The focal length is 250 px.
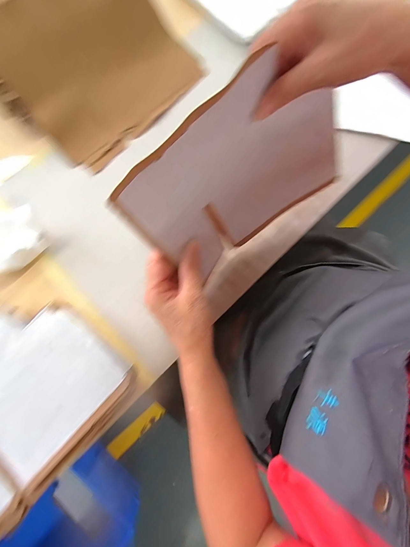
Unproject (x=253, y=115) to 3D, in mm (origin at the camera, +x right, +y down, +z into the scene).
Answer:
(46, -152, 241)

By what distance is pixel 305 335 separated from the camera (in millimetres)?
313

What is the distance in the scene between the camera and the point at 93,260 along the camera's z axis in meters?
0.361

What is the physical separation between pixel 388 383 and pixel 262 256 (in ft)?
0.755

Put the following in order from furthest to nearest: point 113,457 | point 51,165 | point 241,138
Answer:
point 113,457, point 51,165, point 241,138

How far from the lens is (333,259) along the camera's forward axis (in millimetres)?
454

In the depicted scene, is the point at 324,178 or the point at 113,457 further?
the point at 113,457

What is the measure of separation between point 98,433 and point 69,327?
0.449ft

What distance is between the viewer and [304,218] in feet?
1.216

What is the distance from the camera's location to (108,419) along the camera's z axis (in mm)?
315

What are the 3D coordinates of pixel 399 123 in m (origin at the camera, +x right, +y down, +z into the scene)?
(0.277, -0.214, 0.357)

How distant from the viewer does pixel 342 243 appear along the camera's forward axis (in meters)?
0.468

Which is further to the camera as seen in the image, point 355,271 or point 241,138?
point 355,271

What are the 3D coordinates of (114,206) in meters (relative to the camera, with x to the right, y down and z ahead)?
(-0.073, -0.054, 0.203)

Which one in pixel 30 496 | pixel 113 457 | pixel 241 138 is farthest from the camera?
pixel 113 457

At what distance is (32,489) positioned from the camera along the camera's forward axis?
0.297 m

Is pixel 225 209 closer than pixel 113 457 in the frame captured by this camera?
Yes

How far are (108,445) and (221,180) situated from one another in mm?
1087

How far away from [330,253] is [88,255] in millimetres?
412

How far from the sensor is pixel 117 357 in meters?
0.329

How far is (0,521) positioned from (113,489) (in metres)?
0.702

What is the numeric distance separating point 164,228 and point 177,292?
0.236 ft

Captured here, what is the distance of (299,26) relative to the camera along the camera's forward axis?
0.199m
